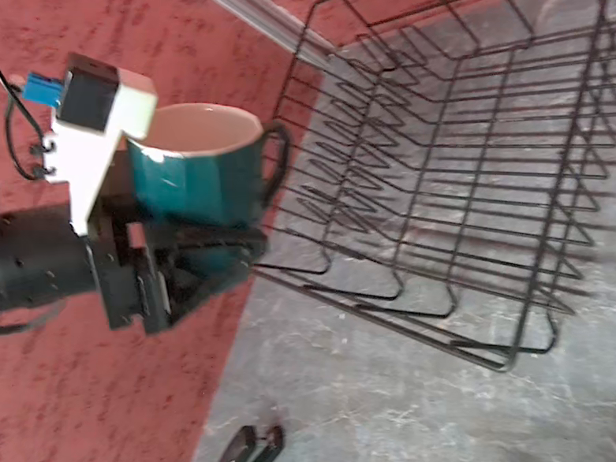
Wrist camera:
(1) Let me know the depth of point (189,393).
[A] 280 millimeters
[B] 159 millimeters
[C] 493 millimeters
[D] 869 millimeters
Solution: [D] 869 millimeters
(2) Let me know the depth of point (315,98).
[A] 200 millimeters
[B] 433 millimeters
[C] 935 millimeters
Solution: [C] 935 millimeters
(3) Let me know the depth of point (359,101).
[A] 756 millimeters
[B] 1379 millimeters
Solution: [A] 756 millimeters
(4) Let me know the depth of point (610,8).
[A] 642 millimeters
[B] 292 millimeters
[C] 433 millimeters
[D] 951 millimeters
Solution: [C] 433 millimeters
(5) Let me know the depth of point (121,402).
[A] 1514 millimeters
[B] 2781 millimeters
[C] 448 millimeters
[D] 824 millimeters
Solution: [D] 824 millimeters
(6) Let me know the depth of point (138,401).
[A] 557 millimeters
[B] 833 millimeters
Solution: [B] 833 millimeters
